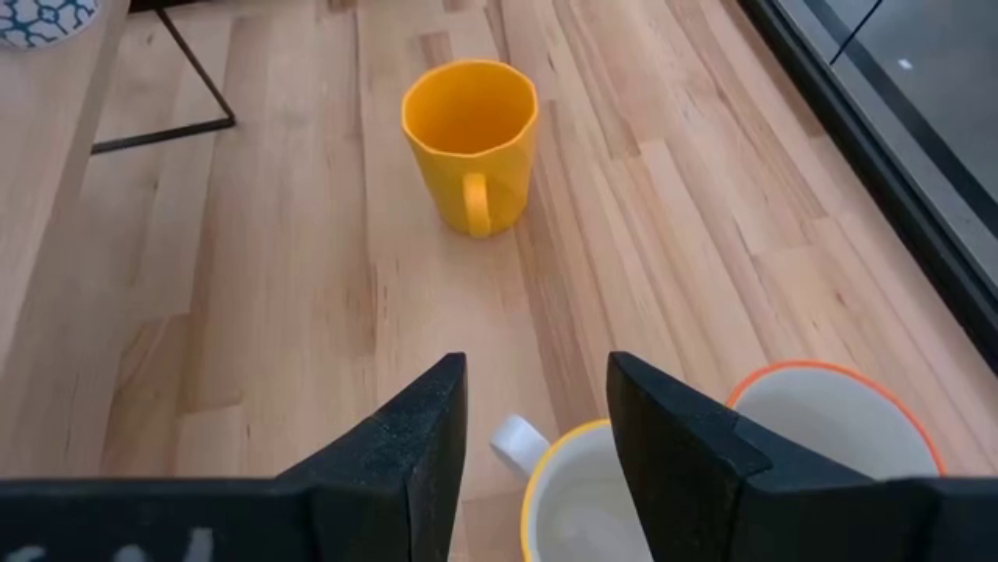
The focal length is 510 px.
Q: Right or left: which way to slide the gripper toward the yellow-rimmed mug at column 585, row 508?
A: right
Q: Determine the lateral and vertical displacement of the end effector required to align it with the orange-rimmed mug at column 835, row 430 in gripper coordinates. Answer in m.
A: 0.148 metres right / 0.090 metres down
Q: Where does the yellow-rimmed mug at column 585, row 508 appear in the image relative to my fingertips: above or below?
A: below
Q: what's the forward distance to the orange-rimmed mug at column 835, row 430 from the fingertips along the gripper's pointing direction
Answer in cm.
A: 10.0 centimetres
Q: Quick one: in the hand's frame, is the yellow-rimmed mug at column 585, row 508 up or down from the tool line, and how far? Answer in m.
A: 0.170 metres down
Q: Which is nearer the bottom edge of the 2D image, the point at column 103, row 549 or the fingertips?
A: the point at column 103, row 549
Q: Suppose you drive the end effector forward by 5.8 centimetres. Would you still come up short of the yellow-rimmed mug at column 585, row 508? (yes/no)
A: yes
